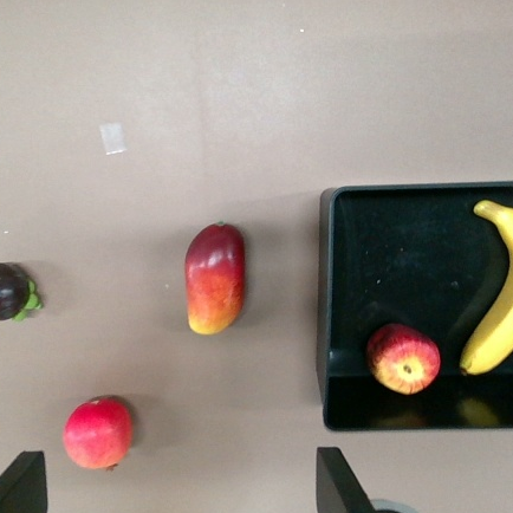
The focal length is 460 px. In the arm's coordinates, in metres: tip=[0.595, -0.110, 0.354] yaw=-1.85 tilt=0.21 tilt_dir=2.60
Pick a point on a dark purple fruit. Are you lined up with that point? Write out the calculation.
Dark purple fruit: at (4, 291)
Spot straight below the gripper: (218, 260)
Offset right in the image ≈ -0.228 m
Offset up in the image ≈ -0.032 m
Image right, in the arm's axes = (cos(yaw), sin(yaw)) = (cos(-1.85), sin(-1.85)) = (-0.276, -0.961)
Image up, in the arm's axes = (-sin(yaw), cos(yaw)) = (0.961, -0.276)
Move = offset right × image right + offset up × image up = -0.228 × (-0.276, -0.961) + (-0.032) × (0.961, -0.276) = (0.032, 0.228) m
Target = tip + move = (0.595, -0.110) + (0.032, 0.228) = (0.627, 0.118) m
Distance to move = √(0.032² + 0.228²) = 0.230 m
Lined up (within 0.02 m)? 0.230 ≥ 0.02, so no
